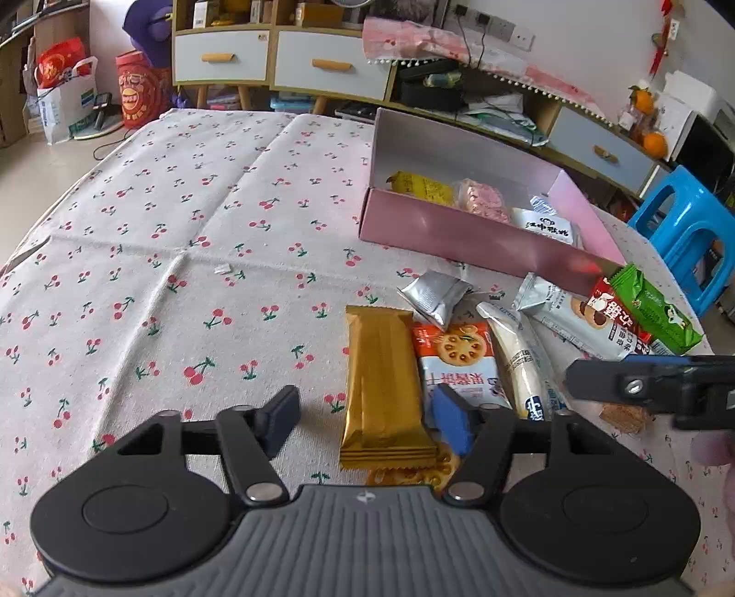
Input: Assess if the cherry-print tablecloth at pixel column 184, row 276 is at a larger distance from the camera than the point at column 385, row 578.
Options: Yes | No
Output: Yes
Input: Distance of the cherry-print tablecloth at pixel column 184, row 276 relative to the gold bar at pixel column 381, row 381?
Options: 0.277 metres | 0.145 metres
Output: 0.145 metres
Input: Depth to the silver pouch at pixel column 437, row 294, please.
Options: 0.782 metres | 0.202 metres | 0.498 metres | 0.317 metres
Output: 0.202 metres
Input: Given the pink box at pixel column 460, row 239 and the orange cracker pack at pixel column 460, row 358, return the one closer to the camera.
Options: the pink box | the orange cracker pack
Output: the orange cracker pack
